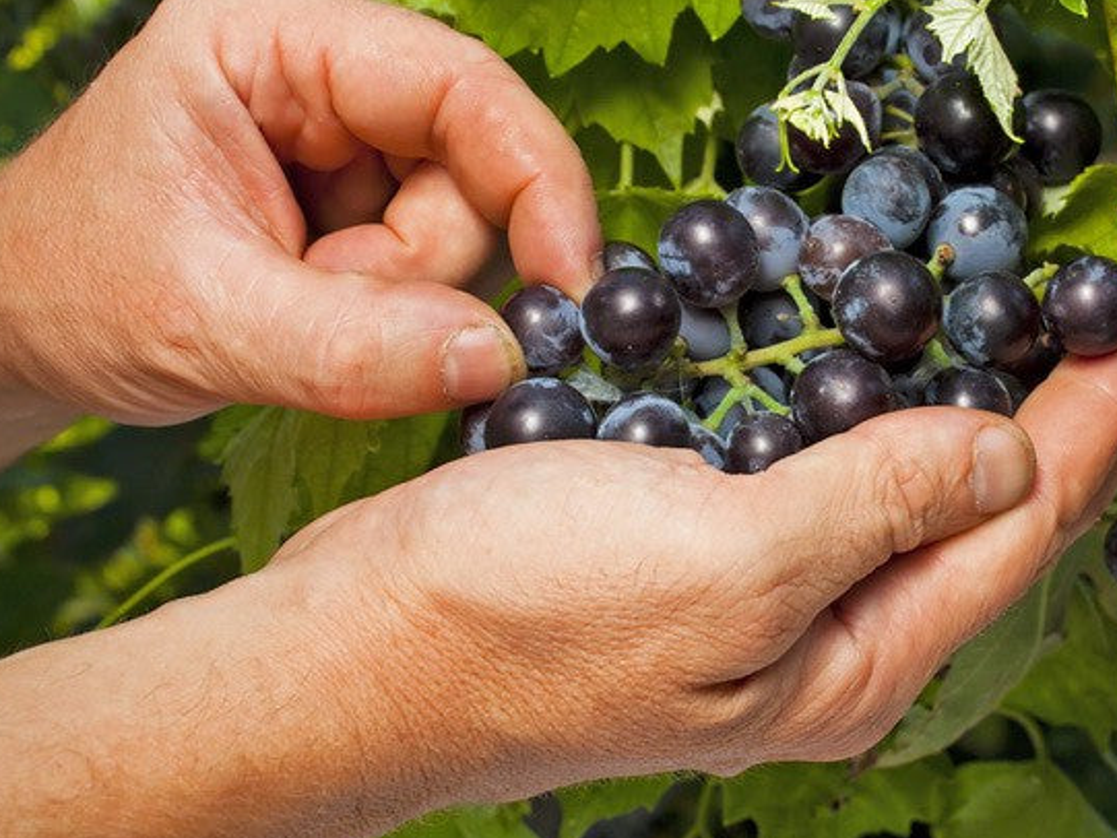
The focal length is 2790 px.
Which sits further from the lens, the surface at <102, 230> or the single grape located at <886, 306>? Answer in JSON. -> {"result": "surface at <102, 230>"}
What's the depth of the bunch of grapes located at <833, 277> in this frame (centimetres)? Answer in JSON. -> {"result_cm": 54.5}
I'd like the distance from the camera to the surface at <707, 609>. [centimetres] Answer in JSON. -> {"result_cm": 51.1}
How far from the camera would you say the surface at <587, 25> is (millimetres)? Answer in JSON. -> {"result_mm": 626}
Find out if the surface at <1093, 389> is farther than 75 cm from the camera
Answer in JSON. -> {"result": false}
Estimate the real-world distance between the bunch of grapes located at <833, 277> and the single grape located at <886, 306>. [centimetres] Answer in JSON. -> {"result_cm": 2.2}
